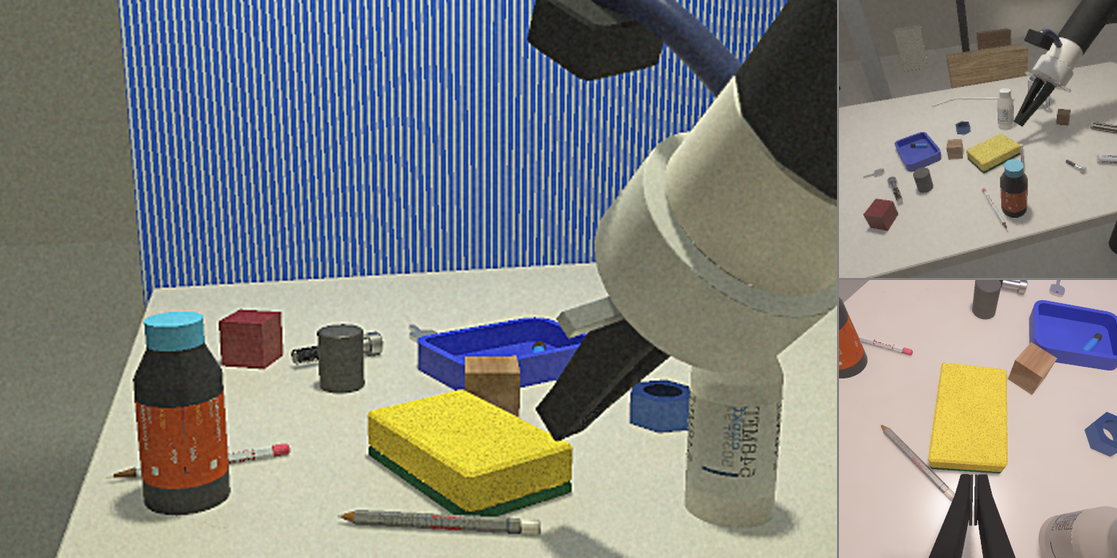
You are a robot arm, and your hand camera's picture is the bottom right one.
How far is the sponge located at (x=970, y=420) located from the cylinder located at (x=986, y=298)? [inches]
6.6
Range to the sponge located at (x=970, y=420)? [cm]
22.3
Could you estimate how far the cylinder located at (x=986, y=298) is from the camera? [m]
0.294
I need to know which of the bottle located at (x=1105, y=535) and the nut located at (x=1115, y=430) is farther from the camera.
nut
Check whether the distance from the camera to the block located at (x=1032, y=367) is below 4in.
nope
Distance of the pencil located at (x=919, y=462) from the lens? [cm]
22.1
